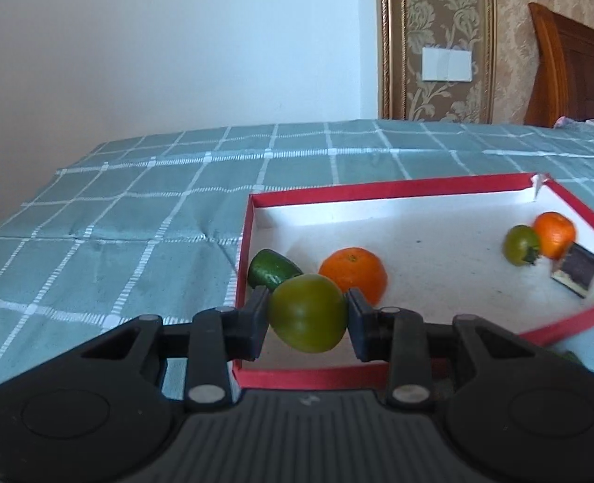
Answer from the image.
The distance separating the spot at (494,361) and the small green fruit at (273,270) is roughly 17 centimeters.
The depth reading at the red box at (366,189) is 31 centimeters.
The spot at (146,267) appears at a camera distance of 28 centimeters.
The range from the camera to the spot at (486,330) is 9 centimeters.
